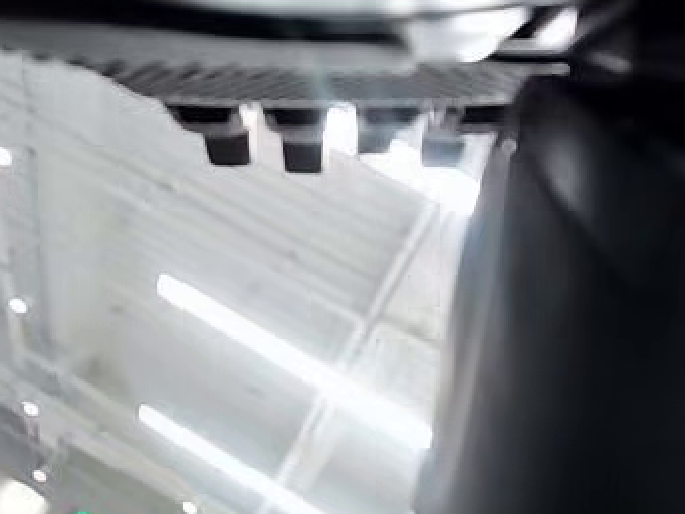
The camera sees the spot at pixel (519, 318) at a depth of 2in.
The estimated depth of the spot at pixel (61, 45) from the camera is 2in.
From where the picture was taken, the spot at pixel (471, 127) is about 4in away.
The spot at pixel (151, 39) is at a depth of 2in.
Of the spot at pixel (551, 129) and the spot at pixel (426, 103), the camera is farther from the spot at pixel (426, 103).
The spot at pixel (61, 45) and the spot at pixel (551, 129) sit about 2in from each other.
